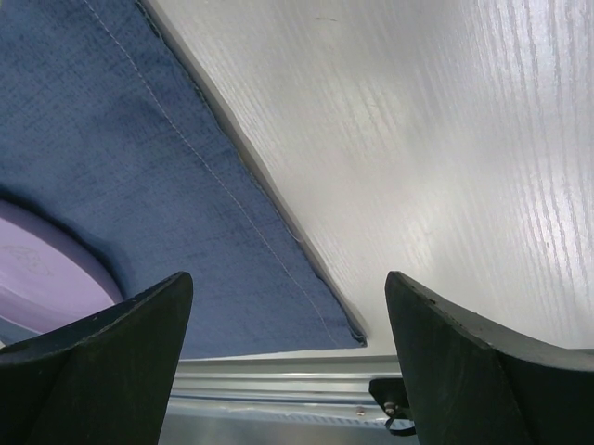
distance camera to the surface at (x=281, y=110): 0.173m
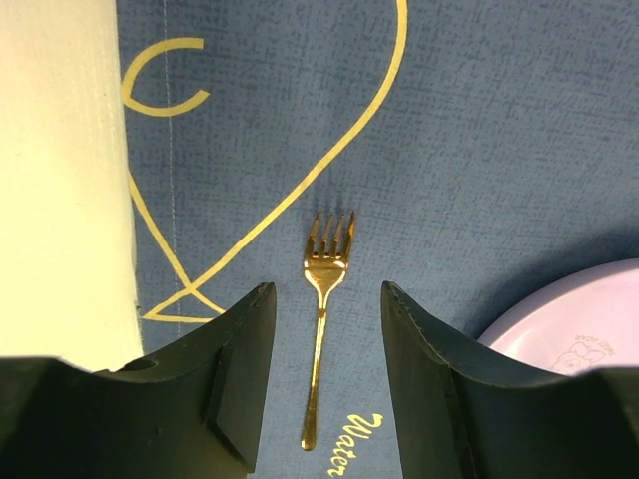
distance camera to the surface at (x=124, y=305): 0.209m
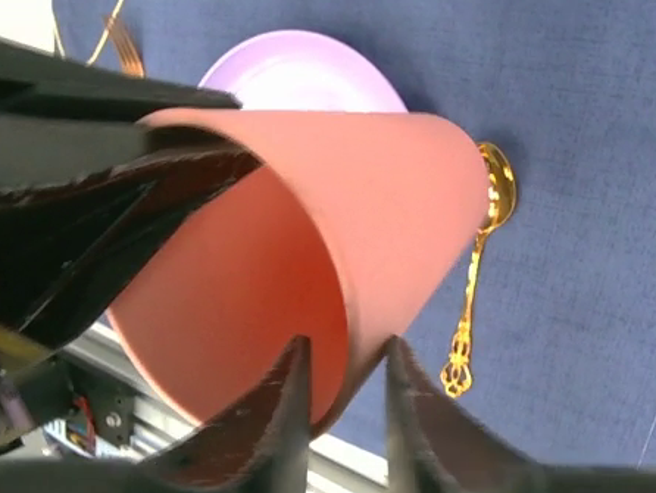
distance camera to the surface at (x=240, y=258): 0.198m
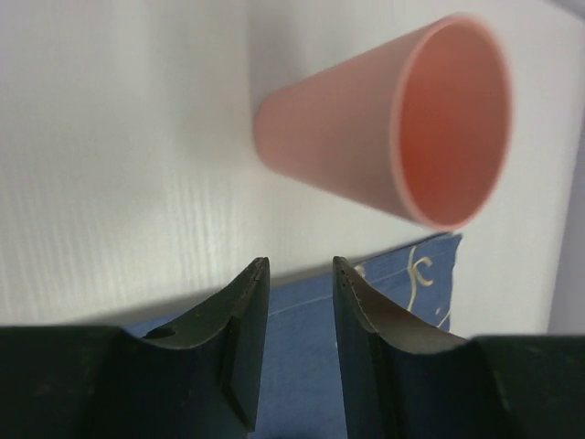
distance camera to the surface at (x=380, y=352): 0.052m
